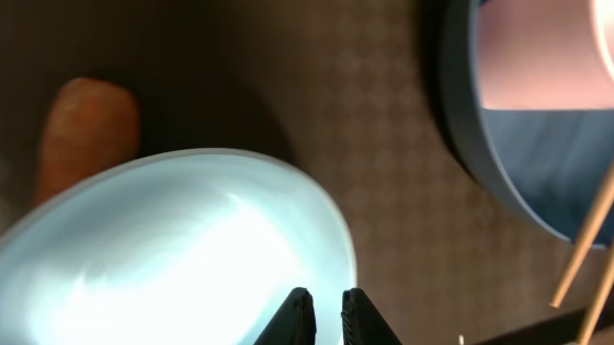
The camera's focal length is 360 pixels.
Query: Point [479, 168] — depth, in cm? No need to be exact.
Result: 17 cm or so.
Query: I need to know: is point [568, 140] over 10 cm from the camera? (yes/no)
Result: yes
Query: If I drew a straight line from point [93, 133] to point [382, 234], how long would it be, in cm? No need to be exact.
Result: About 14 cm.
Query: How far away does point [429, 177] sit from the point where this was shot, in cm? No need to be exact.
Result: Roughly 20 cm.
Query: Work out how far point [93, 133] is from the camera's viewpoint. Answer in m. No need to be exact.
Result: 0.12 m from the camera.
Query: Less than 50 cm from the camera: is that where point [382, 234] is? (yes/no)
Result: yes
